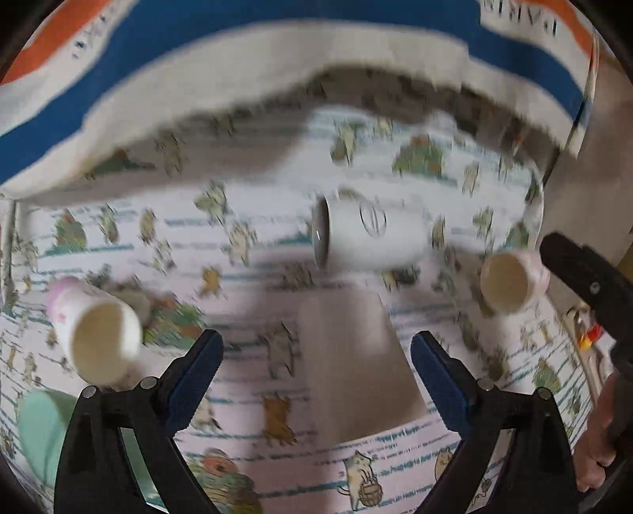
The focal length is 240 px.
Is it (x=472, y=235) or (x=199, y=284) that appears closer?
(x=199, y=284)

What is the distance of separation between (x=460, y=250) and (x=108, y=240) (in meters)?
0.508

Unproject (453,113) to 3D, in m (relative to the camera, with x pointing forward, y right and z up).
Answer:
(0.331, 0.254, 0.278)

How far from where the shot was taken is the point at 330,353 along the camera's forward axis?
0.147m

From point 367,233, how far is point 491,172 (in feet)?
0.827

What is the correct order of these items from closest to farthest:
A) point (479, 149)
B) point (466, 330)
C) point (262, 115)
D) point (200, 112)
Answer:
point (200, 112) < point (262, 115) < point (466, 330) < point (479, 149)

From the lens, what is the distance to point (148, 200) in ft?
0.767

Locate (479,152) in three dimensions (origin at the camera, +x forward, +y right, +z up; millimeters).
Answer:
(262, 234, 159)

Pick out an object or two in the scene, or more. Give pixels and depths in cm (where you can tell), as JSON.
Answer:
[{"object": "mint green cup", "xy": [39, 430]}, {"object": "cat-print cloth", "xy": [245, 395], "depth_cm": 16.8}, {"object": "white mug", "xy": [372, 237], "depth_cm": 22.3}, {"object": "beige paper cup", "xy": [356, 363]}, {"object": "pink cup", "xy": [95, 331]}]

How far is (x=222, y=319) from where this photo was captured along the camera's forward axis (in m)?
0.213

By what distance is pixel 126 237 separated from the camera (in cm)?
24.2

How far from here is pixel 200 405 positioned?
155mm

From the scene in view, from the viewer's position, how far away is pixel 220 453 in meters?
0.131

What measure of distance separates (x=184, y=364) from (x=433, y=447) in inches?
7.94

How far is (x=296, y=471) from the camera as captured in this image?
13.0 cm

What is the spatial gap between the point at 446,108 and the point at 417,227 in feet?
0.981

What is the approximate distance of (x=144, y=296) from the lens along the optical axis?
0.211 m

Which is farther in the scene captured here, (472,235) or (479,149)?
(472,235)
